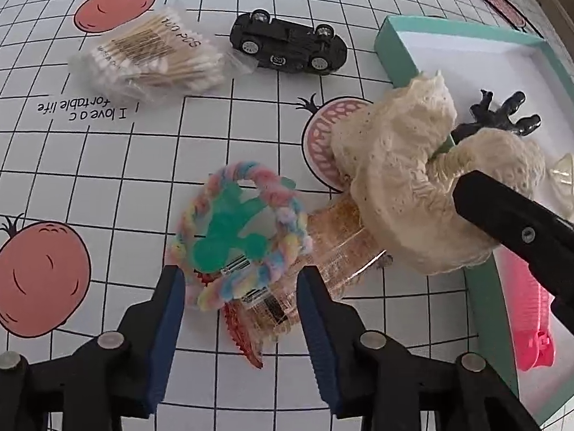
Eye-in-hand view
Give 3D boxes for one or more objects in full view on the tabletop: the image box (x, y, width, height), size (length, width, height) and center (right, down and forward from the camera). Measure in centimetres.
cotton swab pack: [69, 6, 186, 94], [11.5, 7.1, 3.5], [-8.2, -9.6, 18.4] cm
black toy car: [230, 9, 117, 66], [7.3, 3.7, 2.6], [0.3, -10.5, 20.7] cm

